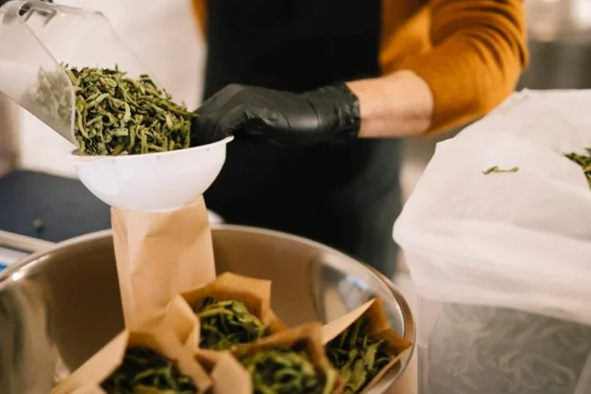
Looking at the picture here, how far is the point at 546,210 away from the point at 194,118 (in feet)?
1.28

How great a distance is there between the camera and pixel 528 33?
217 centimetres

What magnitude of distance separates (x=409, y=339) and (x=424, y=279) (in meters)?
0.09

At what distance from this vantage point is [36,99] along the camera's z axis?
66 centimetres

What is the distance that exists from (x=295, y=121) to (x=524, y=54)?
439 millimetres

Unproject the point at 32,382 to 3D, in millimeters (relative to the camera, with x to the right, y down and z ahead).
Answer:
(-257, 181, 681)

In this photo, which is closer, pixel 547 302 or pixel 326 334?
pixel 547 302

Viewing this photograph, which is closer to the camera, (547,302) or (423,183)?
(547,302)

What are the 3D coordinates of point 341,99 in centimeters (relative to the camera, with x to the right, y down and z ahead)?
(6, -12, 85)

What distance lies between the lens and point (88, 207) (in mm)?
949

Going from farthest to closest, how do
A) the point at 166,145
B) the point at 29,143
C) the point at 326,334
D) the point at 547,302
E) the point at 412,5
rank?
the point at 29,143, the point at 412,5, the point at 166,145, the point at 326,334, the point at 547,302

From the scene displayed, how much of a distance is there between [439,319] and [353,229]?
1.85 ft

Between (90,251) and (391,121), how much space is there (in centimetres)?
41

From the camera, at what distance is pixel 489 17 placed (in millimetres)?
975

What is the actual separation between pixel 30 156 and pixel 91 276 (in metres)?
0.51

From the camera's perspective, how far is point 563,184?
53 cm

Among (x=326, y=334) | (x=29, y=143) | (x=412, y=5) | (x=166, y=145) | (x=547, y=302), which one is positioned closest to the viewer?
(x=547, y=302)

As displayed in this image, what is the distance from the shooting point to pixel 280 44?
3.61ft

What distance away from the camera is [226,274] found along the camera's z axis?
62cm

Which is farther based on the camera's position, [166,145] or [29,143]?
[29,143]

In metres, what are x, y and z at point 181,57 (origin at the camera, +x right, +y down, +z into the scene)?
(-0.34, -0.41, 2.07)

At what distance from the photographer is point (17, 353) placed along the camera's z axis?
2.21 feet

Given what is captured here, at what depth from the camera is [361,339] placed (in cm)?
62
